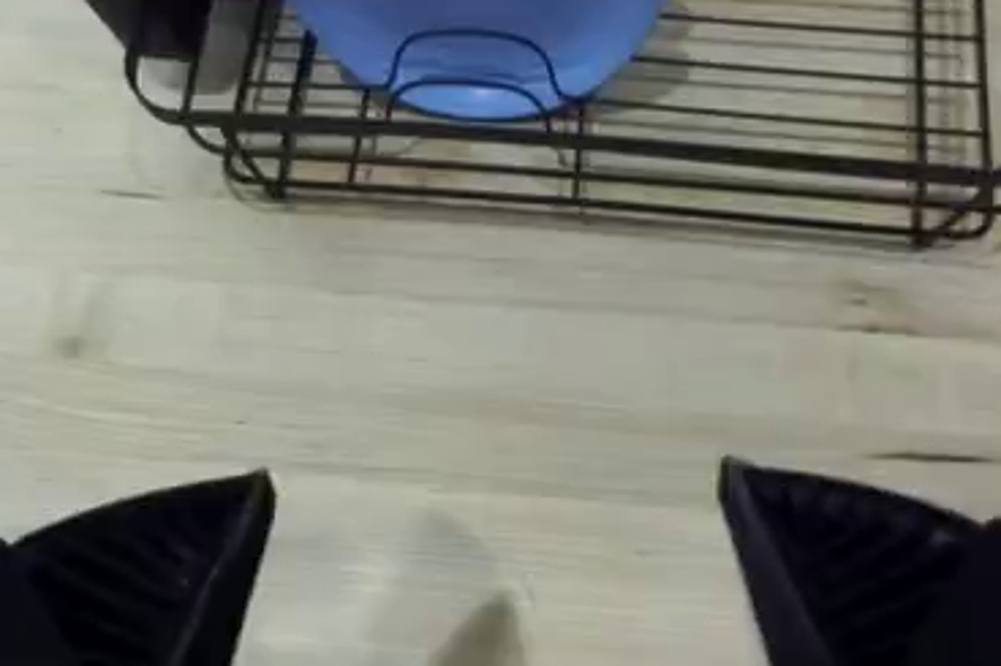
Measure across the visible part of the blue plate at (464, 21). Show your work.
Actual size ≈ 16.6 cm
Endpoints: (300, 21), (654, 21)
Size in pixels = 654 - 300 = 354 px
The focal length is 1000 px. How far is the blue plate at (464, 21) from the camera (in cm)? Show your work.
Distance from the camera = focal length · actual size / size in pixels = 1000 · 16.6 / 354 = 46.9 cm
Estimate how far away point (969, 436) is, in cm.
45.5
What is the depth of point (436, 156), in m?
0.51
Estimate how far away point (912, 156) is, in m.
0.49
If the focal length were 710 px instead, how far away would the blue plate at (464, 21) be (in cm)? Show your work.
Distance from the camera = focal length · actual size / size in pixels = 710 · 16.6 / 354 = 33.3 cm
